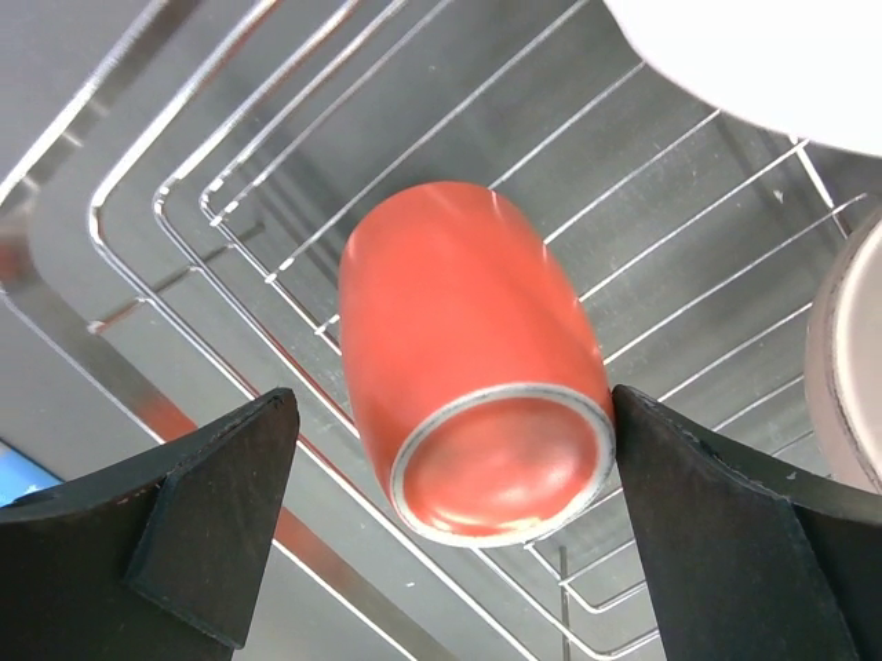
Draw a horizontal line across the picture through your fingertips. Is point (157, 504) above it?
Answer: No.
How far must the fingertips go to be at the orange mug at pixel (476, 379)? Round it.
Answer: Approximately 3 centimeters.
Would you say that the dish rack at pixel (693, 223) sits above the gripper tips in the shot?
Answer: Yes.
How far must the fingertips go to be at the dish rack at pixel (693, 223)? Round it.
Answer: Approximately 15 centimeters.
